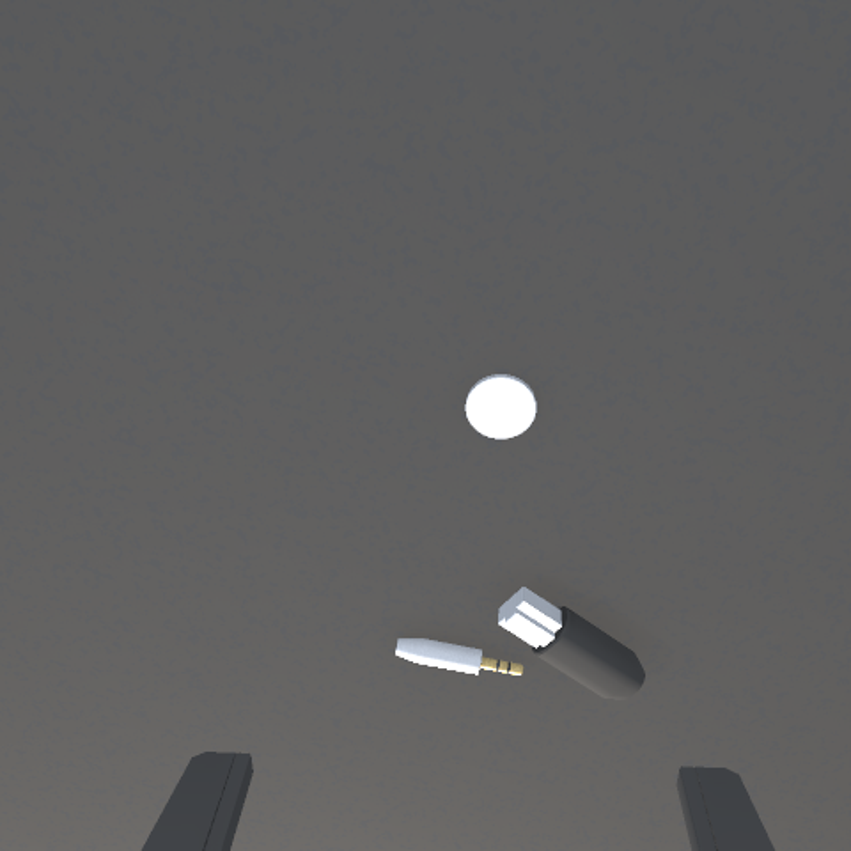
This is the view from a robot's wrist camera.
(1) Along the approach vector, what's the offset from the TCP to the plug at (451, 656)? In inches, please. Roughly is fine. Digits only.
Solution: 4
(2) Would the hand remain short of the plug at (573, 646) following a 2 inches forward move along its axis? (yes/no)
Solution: Yes.
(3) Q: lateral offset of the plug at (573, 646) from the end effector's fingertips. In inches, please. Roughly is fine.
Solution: right by 1
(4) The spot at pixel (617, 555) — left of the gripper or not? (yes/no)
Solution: No.
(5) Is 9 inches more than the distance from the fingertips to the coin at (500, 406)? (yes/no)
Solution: Yes.
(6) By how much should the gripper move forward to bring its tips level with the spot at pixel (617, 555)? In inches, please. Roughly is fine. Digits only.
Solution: 5
